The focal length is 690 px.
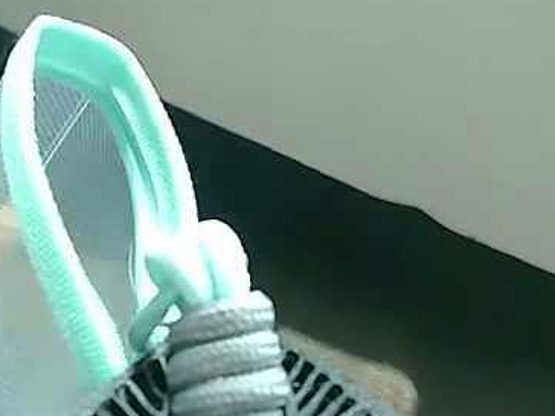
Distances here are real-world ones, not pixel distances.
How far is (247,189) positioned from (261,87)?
70mm

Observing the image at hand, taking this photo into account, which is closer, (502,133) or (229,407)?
(229,407)

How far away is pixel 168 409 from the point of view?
4.28 inches

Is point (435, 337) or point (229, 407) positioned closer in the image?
point (229, 407)

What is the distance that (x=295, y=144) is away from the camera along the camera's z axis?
48.1 cm

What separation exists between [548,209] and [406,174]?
9.3 centimetres

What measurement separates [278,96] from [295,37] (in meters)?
0.045

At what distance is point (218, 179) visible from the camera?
0.472 m

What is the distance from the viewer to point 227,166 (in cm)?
48.4

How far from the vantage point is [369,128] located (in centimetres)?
45.5

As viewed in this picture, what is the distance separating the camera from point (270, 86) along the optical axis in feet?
1.491

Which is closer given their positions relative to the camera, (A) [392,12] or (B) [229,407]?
(B) [229,407]

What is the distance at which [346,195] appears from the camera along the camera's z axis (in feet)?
1.657

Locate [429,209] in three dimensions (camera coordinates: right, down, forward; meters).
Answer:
(0.106, 0.001, 0.488)

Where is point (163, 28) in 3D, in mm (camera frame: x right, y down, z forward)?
(-73, -115, 445)

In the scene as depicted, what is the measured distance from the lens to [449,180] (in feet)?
1.518

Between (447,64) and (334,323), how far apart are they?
169mm
